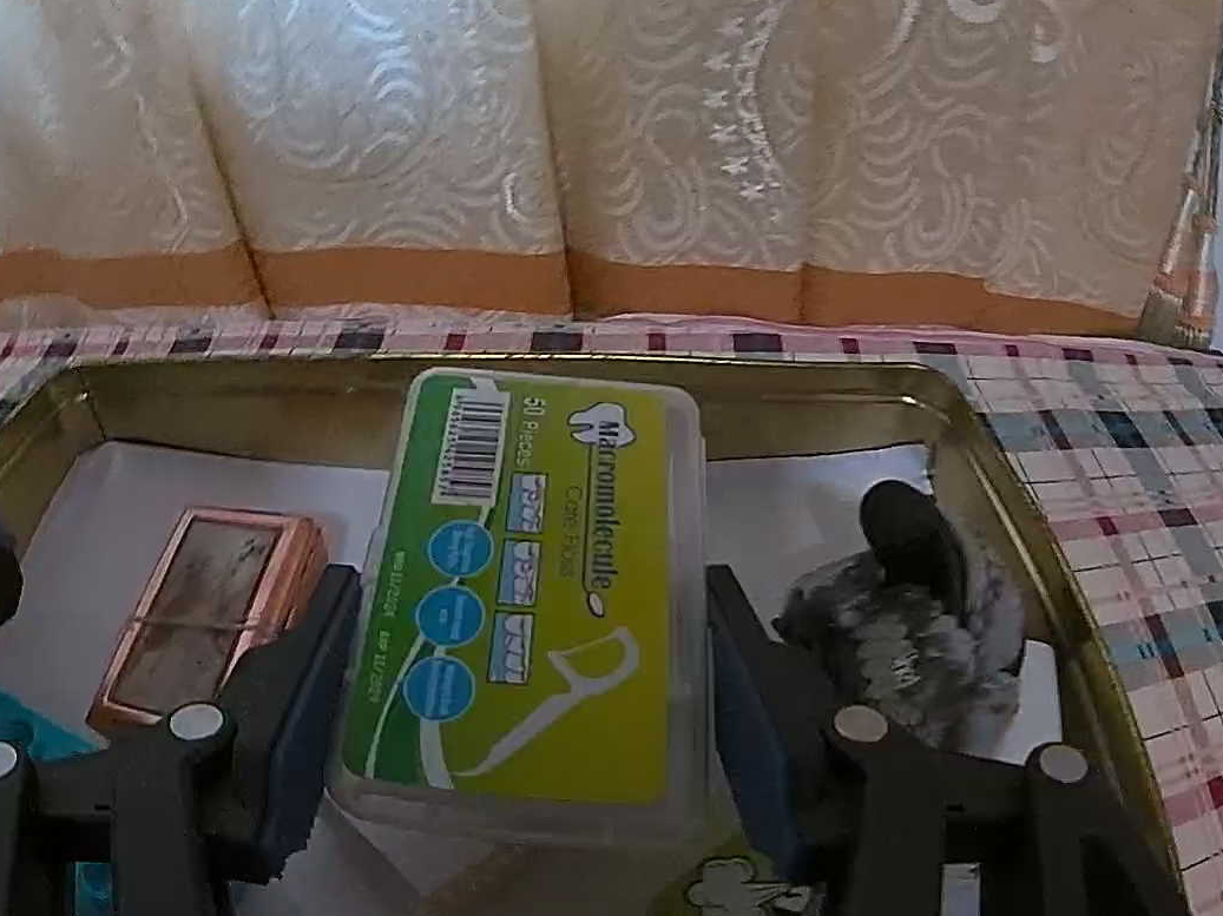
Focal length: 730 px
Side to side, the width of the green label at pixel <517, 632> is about forty-two millimetres.
